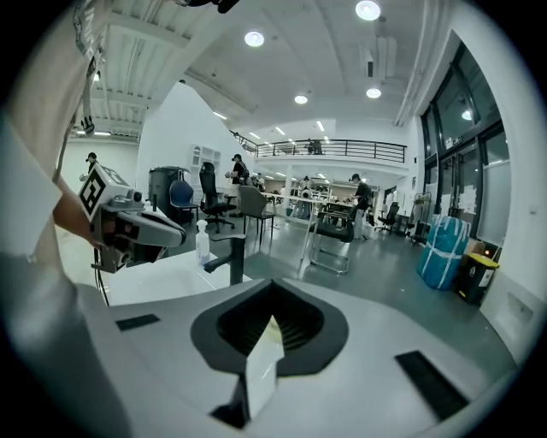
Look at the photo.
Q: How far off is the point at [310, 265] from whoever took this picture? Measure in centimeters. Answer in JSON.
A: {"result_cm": 148.0}
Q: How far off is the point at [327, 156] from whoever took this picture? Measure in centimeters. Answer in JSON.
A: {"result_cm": 525.9}
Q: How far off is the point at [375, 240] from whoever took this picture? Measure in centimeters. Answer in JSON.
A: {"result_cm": 275.1}
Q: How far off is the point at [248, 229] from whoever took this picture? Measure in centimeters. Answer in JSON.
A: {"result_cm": 257.1}
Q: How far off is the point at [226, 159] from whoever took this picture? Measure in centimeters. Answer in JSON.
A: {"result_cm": 430.4}
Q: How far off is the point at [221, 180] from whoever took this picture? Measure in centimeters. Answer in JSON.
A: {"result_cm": 425.5}
